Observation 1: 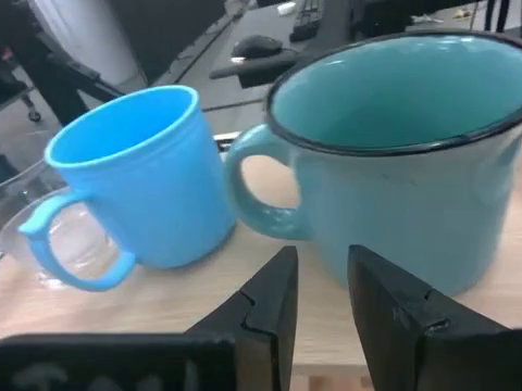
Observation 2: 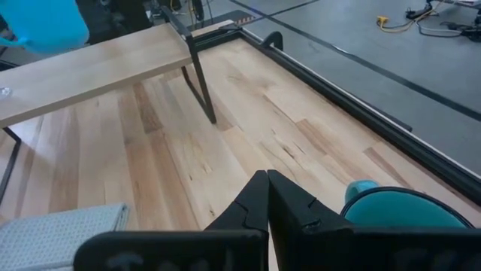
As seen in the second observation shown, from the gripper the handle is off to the right.
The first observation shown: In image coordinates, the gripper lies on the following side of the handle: right.
